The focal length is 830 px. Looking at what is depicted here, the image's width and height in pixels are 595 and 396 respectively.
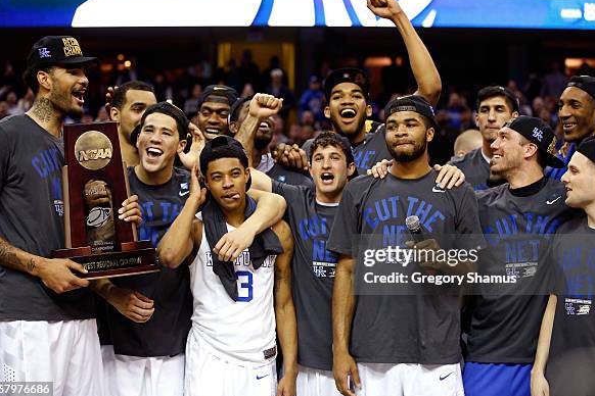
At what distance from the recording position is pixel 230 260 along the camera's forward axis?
4.43 m

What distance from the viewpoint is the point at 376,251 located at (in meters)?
4.56

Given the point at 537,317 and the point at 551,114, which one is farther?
the point at 551,114

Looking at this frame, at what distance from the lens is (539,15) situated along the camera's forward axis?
14335 millimetres

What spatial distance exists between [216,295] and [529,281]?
176cm

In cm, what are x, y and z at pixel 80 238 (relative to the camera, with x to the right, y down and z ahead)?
(-108, 20, 410)

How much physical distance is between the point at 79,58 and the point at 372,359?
7.43ft

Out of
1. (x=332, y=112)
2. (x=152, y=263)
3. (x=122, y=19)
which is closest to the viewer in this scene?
(x=152, y=263)

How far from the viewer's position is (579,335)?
444 centimetres

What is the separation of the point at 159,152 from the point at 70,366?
1246 mm

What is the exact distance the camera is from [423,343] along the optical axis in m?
4.38

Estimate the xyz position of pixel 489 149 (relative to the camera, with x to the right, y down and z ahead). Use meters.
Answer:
(1.34, -0.34, 5.79)

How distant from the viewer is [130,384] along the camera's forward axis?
182 inches

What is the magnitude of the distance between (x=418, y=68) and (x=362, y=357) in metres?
1.86

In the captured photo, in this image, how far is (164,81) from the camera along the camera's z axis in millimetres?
16360

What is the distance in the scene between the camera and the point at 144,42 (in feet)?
60.0

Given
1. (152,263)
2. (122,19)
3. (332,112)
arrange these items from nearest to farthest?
(152,263)
(332,112)
(122,19)

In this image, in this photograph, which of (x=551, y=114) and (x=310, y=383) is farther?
(x=551, y=114)

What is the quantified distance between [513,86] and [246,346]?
11557 mm

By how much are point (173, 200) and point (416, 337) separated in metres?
1.54

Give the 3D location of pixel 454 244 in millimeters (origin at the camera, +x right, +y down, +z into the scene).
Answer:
(846, 251, 4476)

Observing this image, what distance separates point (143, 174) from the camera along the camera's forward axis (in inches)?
185
